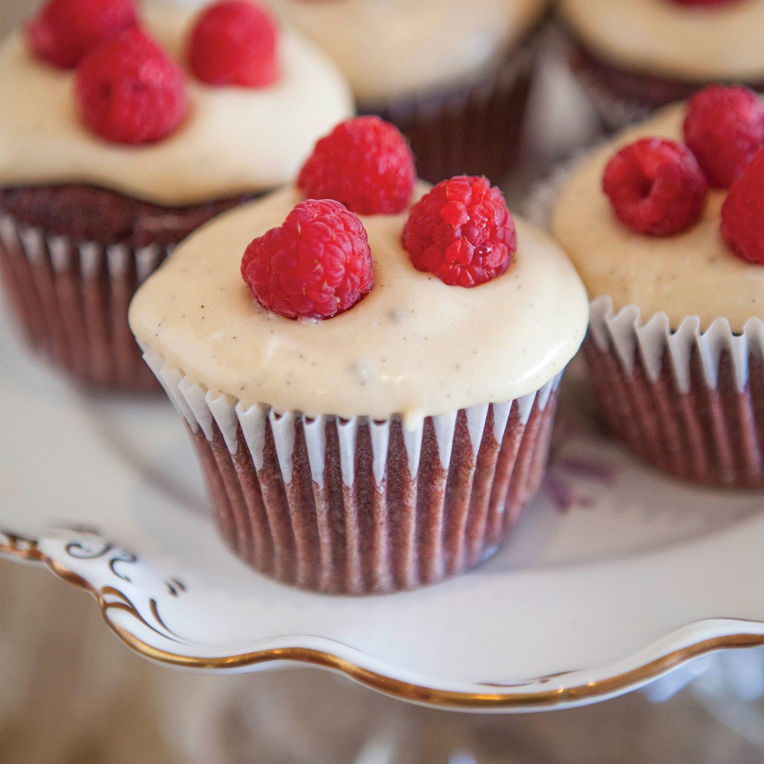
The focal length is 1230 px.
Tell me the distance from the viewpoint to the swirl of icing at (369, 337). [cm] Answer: about 19.0cm
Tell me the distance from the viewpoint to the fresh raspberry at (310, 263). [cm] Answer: about 18.4cm
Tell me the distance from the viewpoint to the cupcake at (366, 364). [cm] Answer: about 18.7cm
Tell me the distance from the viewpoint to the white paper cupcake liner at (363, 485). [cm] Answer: about 20.2cm
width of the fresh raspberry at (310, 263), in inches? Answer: about 0.8in
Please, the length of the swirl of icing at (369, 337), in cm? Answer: about 7.1cm
